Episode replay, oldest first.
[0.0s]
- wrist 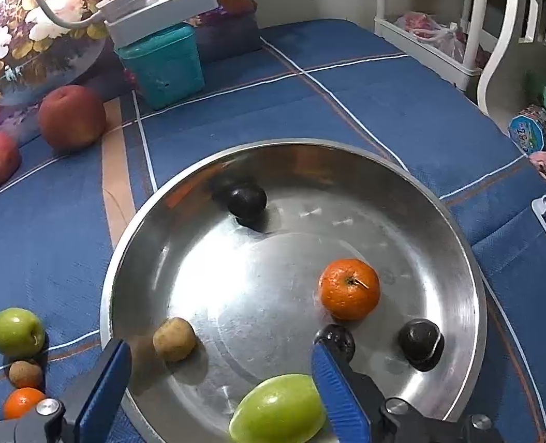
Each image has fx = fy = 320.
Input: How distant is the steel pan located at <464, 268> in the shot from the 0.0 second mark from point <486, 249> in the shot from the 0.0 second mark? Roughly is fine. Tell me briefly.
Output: They're about 64 mm apart.
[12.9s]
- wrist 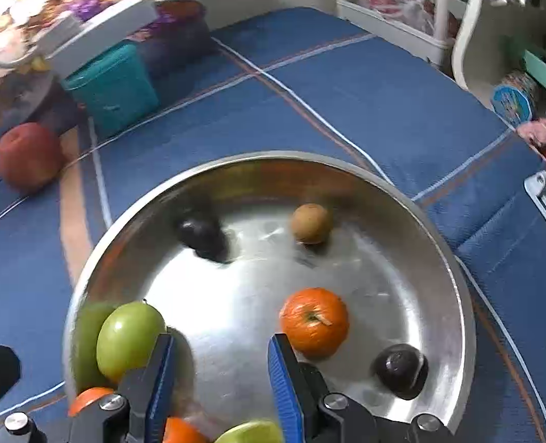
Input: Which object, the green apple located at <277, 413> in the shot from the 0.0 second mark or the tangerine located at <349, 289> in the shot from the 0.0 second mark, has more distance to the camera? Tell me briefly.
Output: The more distant is the tangerine.
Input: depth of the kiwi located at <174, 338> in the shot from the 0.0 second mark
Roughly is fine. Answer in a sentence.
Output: The camera is 164 mm from the kiwi located at <174, 338> in the shot from the 0.0 second mark.
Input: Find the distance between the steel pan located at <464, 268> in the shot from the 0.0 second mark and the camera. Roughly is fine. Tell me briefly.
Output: 173 mm.
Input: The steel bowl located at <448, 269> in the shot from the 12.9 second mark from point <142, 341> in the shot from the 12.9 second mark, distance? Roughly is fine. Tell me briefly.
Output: roughly 172 mm
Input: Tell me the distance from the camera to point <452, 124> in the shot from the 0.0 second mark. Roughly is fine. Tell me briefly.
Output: I'd estimate 300 mm.
